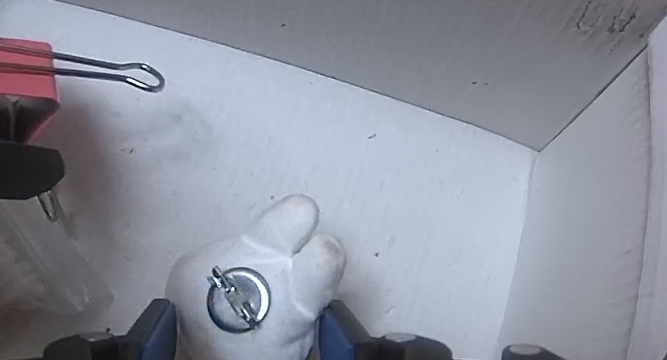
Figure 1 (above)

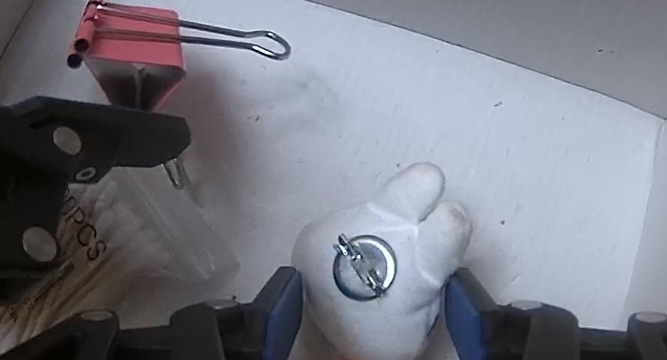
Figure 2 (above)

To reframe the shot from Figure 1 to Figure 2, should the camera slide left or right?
Left
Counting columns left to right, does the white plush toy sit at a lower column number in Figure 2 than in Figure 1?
No
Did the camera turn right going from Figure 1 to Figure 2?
No
